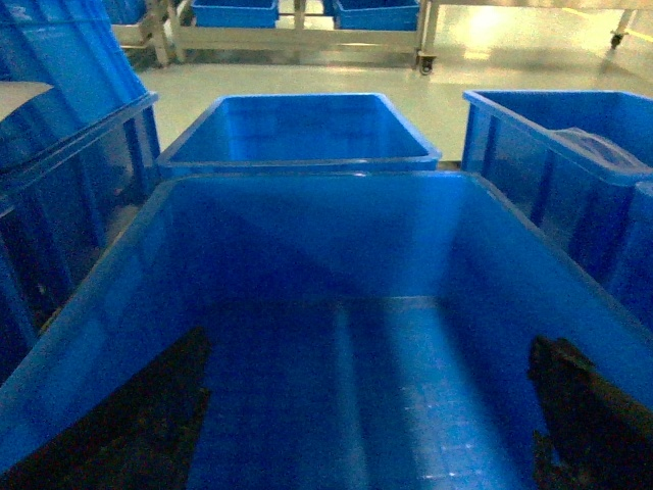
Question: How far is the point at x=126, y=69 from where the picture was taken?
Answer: 697 mm

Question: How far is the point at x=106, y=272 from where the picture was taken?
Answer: 267 mm

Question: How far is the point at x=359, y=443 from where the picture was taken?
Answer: 336 mm

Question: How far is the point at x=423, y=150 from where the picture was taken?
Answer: 494 mm

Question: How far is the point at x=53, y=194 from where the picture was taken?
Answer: 467 mm

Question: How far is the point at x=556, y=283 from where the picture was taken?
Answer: 282 mm

